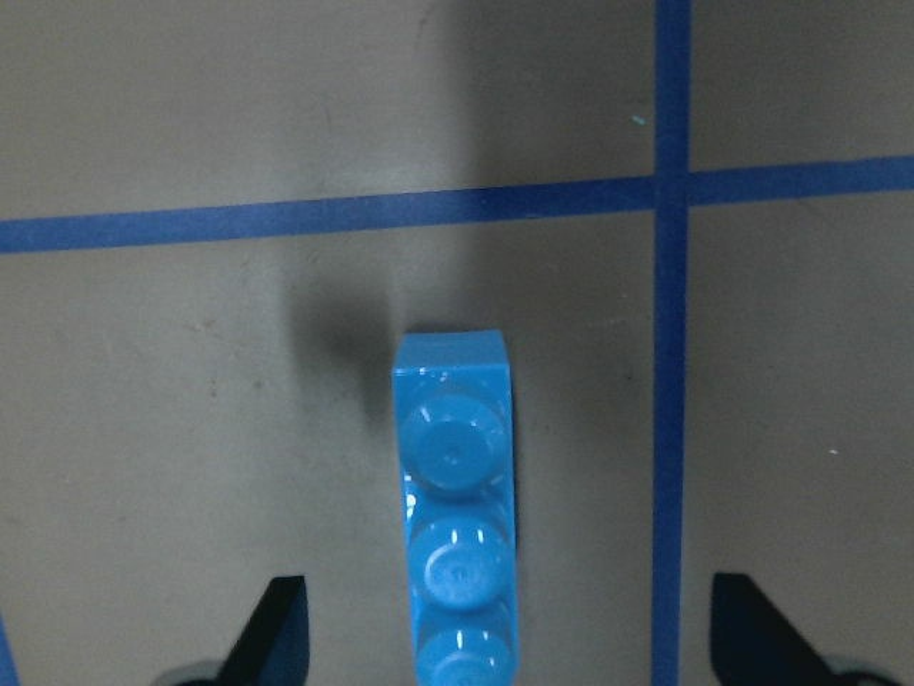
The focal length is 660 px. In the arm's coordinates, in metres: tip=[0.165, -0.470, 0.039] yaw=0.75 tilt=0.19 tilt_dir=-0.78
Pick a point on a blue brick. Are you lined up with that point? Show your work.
Blue brick: at (452, 378)
Going straight down, the gripper lands at: (508, 555)
Error right in the image: about -0.014 m
Error up in the image: about 0.043 m
Image right, in the arm's axes = (cos(yaw), sin(yaw)) = (cos(0.75), sin(0.75)) = (0.732, 0.682)
Image up, in the arm's axes = (-sin(yaw), cos(yaw)) = (-0.682, 0.732)
Move = error right * image right + error up * image up = -0.014 * (0.732, 0.682) + 0.043 * (-0.682, 0.732) = (-0.040, 0.022) m
Target = tip + move = (0.165, -0.470) + (-0.040, 0.022) = (0.125, -0.448) m
Distance to move = sqrt((-0.040)^2 + 0.022^2) = 0.046 m
Lined up (within 0.02 m)? 0.046 >= 0.02, so no
